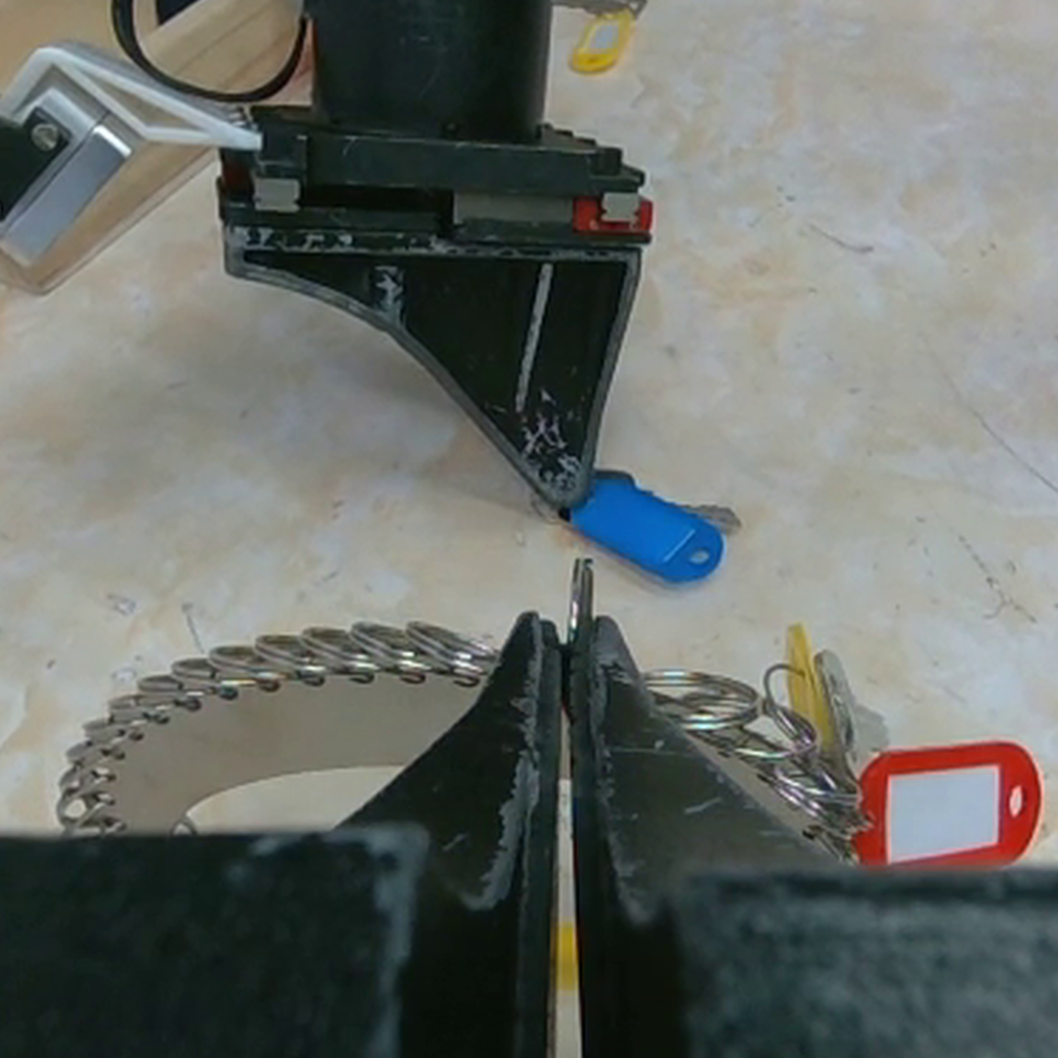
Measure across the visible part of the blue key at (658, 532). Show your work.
True size ≈ 4.2 cm
Endpoints: (581, 503), (722, 556)
Size in the image = sqrt((722 - 581)^2 + (556 - 503)^2) = 151 px
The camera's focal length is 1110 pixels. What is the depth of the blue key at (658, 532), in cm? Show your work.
Depth = focal length * true size / size in the image = 1110 * 4.2 / 151 = 30.9 cm
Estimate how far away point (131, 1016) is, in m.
0.031
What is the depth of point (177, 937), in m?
0.033
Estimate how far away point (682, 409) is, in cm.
35.2
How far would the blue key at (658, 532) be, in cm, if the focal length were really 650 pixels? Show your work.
Depth = focal length * true size / size in the image = 650 * 4.2 / 151 = 18.1 cm
